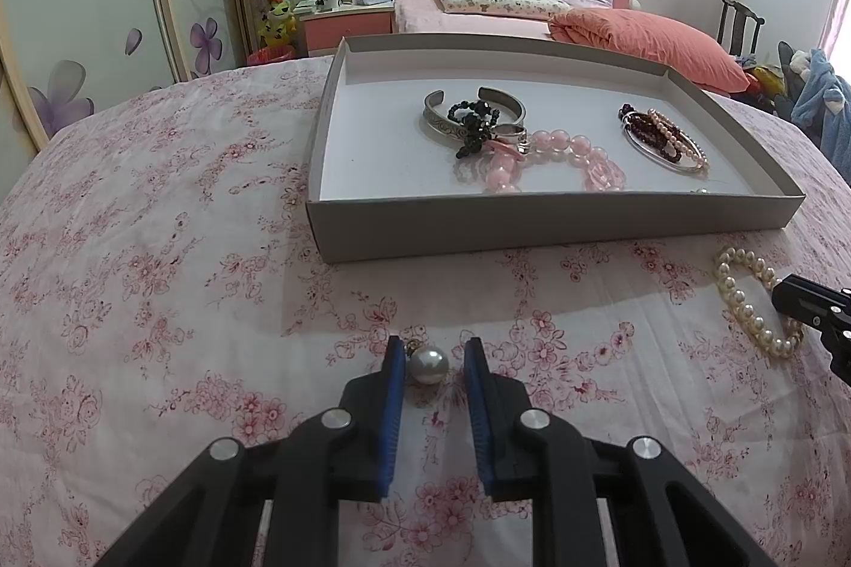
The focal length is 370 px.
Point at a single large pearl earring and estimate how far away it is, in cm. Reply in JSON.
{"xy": [429, 364], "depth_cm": 11.7}
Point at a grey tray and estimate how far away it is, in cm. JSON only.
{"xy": [556, 223], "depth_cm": 14.9}
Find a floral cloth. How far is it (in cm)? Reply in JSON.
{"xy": [135, 289], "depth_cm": 13.8}
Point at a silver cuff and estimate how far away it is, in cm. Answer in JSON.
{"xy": [434, 119], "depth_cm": 21.6}
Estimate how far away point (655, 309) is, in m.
0.14
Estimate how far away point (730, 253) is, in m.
0.17
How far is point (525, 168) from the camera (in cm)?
19.9
